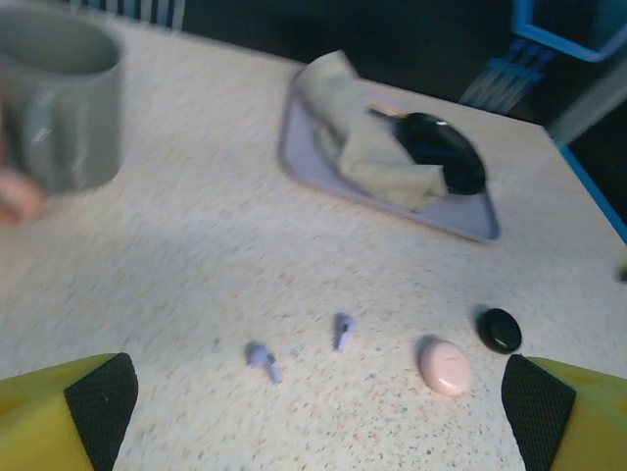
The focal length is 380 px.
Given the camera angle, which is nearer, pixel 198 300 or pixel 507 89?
pixel 198 300

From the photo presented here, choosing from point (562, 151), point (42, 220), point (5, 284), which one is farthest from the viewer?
point (562, 151)

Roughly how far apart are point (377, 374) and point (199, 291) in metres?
0.169

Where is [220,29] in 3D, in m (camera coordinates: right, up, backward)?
(-0.122, 0.270, -0.499)

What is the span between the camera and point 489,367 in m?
0.386

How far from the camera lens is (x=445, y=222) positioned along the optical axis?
0.483 m

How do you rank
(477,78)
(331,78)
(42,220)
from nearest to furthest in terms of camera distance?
(42,220), (331,78), (477,78)

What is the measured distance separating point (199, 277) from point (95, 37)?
0.193 m

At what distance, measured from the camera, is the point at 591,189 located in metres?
0.751

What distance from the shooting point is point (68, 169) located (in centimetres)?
28.4

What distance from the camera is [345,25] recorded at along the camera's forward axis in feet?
1.742

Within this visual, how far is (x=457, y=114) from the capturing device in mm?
671

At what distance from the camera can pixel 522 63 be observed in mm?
653

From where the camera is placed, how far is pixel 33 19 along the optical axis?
25.7 centimetres

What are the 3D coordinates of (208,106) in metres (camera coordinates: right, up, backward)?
(-0.121, 0.147, -0.436)

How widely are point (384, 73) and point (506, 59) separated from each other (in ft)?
0.711

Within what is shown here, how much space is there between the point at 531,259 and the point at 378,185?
0.255 meters

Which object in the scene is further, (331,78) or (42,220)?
(331,78)

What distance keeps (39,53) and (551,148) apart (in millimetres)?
827

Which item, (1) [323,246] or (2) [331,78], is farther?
(2) [331,78]

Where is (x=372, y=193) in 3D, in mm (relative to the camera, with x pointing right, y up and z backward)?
(69, 48, -444)

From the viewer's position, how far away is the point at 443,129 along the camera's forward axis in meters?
0.570

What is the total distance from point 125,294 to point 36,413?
0.244 meters
